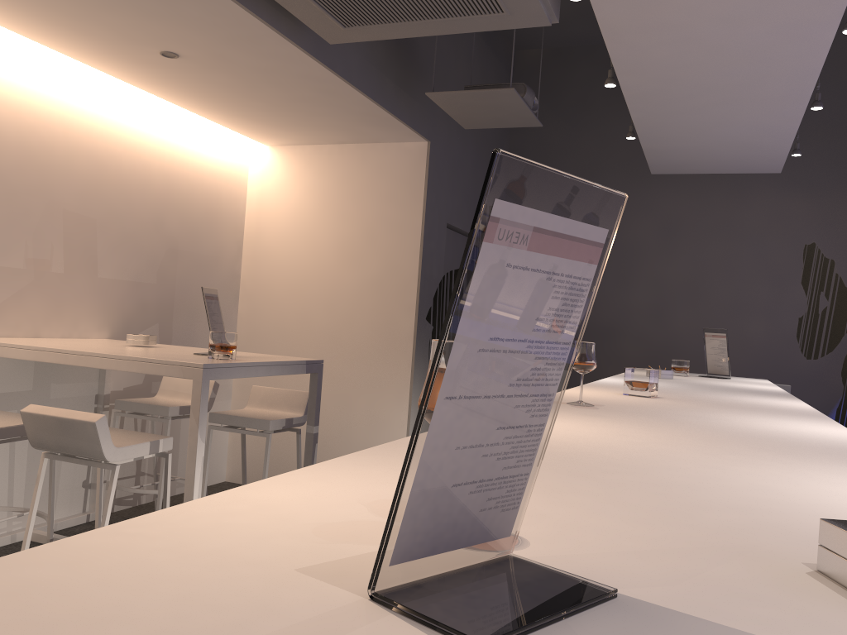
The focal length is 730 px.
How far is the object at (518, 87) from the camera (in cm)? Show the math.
Opposite edges: (464, 87), (537, 111)
Real size ≈ 44.7 cm
Size in the image = √((537 - 464)² + (111 - 87)²) = 77 px
Depth = focal length · real size / size in the image = 730 · 44.7 / 77 = 423.8 cm
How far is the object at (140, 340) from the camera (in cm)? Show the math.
Opposite edges: (126, 339), (156, 340)
Real size ≈ 16.4 cm
Size in the image = √((156 - 126)² + (340 - 339)²) = 30 px
Depth = focal length · real size / size in the image = 730 · 16.4 / 30 = 399.1 cm
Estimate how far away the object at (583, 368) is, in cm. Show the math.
Opposite edges: (586, 341), (580, 406)
Real size ≈ 20.0 cm
Size in the image = √((586 - 580)² + (406 - 341)²) = 65 px
Depth = focal length · real size / size in the image = 730 · 20.0 / 65 = 224.6 cm
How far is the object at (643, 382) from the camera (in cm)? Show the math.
Opposite edges: (624, 382), (658, 382)
Real size ≈ 13.2 cm
Size in the image = 658 - 624 = 34 px
Depth = focal length · real size / size in the image = 730 · 13.2 / 34 = 283.4 cm
